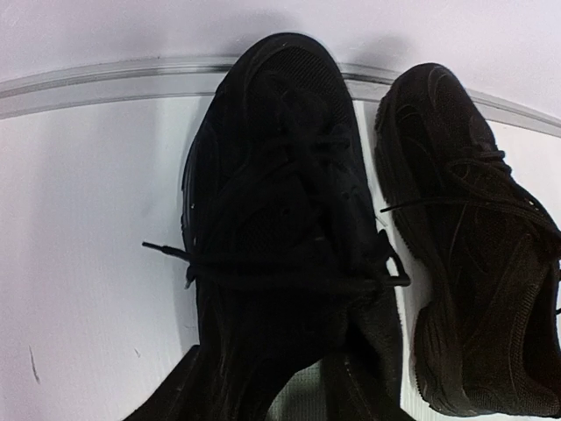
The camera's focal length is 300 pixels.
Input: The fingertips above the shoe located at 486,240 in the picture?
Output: No.
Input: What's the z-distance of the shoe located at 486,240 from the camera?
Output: I'd say 14 cm.
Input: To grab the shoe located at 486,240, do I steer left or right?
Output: For the shoe located at 486,240, it's right.
